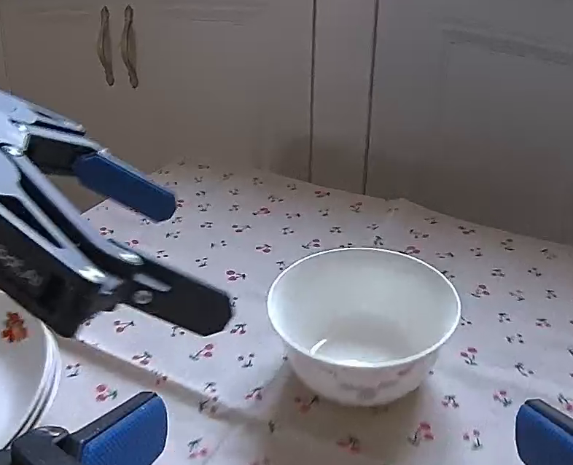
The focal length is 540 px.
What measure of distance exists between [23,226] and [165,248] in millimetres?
354

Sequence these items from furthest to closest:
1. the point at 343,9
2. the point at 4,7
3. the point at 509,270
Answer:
the point at 4,7 → the point at 343,9 → the point at 509,270

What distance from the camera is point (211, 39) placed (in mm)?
791

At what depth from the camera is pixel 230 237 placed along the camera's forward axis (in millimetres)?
485

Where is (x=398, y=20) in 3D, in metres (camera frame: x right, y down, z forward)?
(0.135, -0.270, 0.642)

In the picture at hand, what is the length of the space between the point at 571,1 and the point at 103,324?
585mm

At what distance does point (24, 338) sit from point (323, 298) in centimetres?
20.0

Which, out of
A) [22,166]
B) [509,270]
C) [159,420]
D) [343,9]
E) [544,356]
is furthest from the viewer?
[343,9]

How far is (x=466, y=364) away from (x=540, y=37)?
0.433 metres

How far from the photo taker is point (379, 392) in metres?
0.281

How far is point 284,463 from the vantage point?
0.272 m

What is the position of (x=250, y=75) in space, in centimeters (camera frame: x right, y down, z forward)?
(-5.6, -23.3, 78.5)

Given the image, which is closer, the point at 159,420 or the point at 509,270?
the point at 159,420

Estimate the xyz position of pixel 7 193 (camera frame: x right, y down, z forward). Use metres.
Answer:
(-0.074, -0.011, 0.131)

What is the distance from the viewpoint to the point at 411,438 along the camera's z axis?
283mm

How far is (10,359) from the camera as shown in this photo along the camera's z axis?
0.323m

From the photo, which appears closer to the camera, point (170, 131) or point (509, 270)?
point (509, 270)

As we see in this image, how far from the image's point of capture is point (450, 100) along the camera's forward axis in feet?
2.157

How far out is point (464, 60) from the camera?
62.4 centimetres

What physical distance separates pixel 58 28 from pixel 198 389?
0.882 meters

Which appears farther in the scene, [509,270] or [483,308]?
[509,270]

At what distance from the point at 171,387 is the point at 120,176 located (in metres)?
0.137

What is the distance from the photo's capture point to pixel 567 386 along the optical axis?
30.5cm
